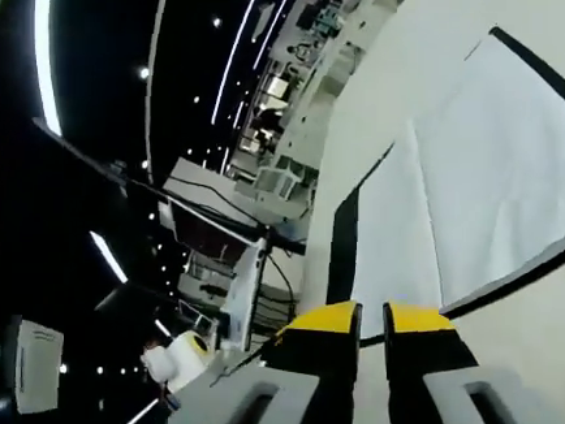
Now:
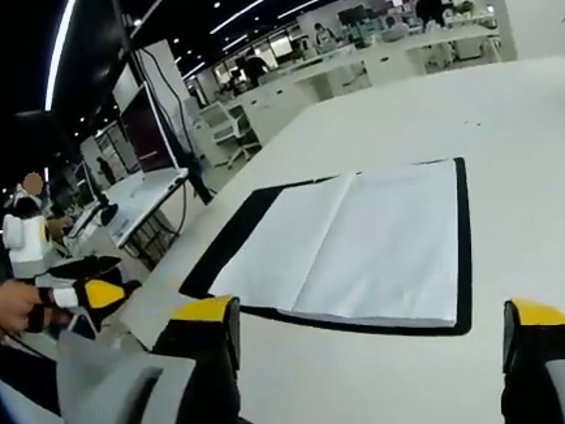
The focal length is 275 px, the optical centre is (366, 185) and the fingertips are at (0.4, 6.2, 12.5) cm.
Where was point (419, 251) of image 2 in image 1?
[536, 141]
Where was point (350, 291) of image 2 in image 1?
[494, 241]
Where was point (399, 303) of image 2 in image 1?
[558, 217]
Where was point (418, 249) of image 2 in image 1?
[532, 139]
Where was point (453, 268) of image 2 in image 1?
out of view
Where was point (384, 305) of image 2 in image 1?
[545, 229]
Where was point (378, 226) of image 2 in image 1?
[472, 149]
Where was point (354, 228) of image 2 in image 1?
[449, 169]
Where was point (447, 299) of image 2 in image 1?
out of view
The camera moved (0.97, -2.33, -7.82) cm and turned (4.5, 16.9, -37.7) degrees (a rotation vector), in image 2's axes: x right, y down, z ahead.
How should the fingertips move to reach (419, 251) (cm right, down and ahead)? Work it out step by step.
Same point in image 1: (536, 141)
Lens distortion: too large to triangulate
Estimated depth: about 30.9 cm
Right of the camera: about 6.2 cm
Down from the camera: about 7.7 cm
From the fingertips = (right, down, depth) - fingertips = (6.2, 7.7, 30.9) - (0.4, 6.2, 12.5) = (5.8, 1.5, 18.4) cm
Would closing now pinch that exact spot? no
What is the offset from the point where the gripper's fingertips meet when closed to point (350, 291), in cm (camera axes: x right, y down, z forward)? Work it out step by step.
Same point in image 1: (494, 241)
Lens distortion: too large to triangulate
Estimated depth: about 29.3 cm
Right of the camera: about -1.8 cm
Down from the camera: about 12.0 cm
From the fingertips = (right, down, depth) - fingertips = (-1.8, 12.0, 29.3) - (0.4, 6.2, 12.5) = (-2.2, 5.8, 16.8) cm
Would closing now pinch that exact spot? no
